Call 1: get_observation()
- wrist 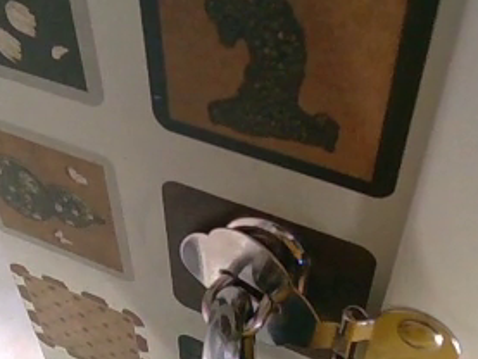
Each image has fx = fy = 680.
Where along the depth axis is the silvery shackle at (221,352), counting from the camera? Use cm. 7.6
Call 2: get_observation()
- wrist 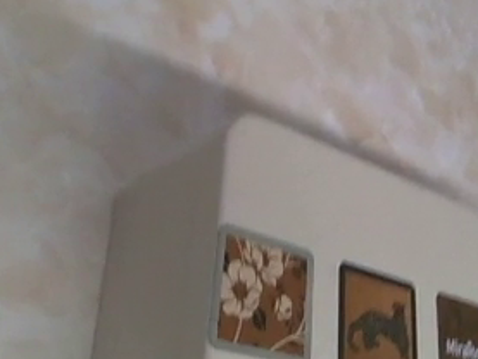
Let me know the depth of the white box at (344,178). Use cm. 25.3
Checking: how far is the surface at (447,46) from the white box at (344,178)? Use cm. 27.9
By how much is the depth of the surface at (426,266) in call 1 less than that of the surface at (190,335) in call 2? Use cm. 13.4
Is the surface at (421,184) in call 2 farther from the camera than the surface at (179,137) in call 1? yes
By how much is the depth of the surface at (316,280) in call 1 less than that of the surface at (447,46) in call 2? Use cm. 40.9
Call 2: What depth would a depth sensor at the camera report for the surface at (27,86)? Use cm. 28.0
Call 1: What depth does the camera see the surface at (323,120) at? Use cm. 6.6
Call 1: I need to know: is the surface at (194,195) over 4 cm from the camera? yes
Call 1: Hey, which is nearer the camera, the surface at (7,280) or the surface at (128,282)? surface at (128,282)
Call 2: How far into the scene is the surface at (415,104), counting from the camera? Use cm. 44.3
